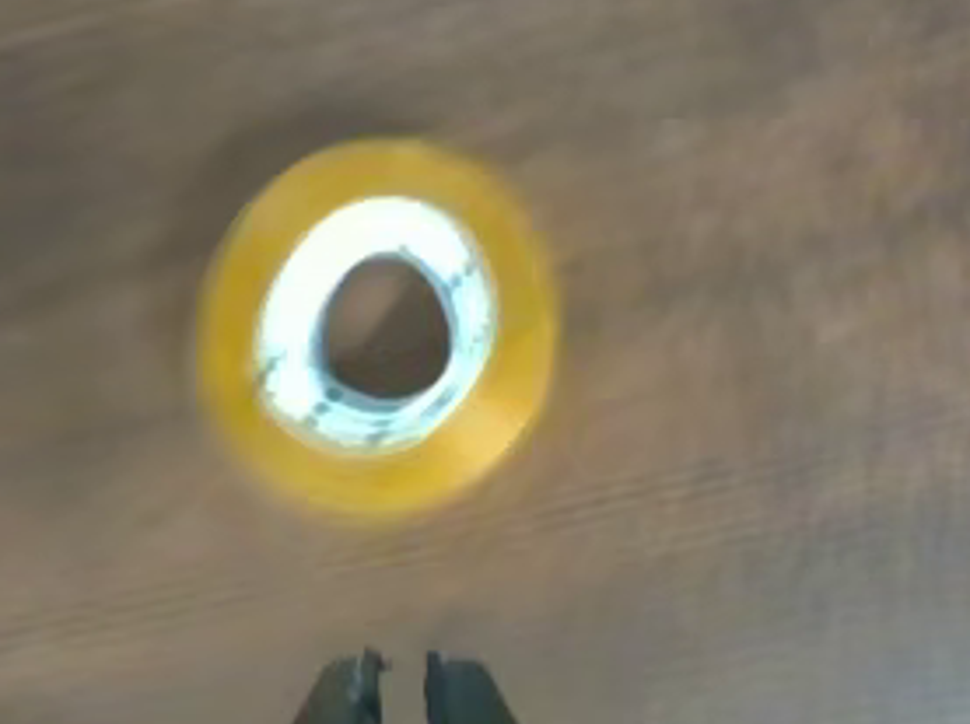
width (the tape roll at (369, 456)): 6 cm
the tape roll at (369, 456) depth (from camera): 17 cm
